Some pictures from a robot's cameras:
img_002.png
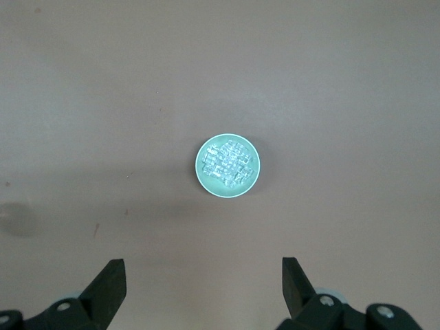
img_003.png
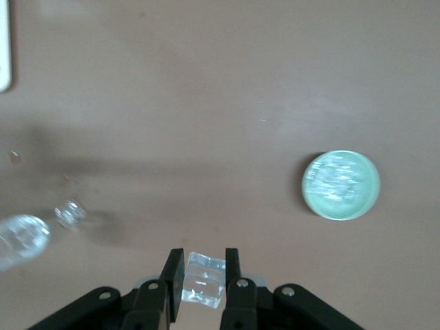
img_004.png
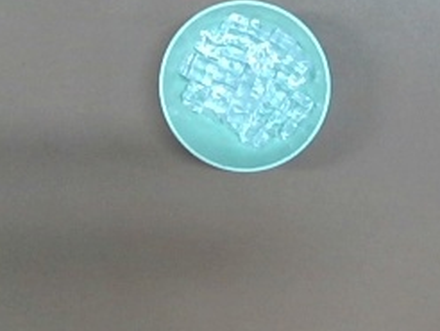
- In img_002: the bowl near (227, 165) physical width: 137 millimeters.
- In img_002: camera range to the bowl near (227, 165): 580 millimeters.
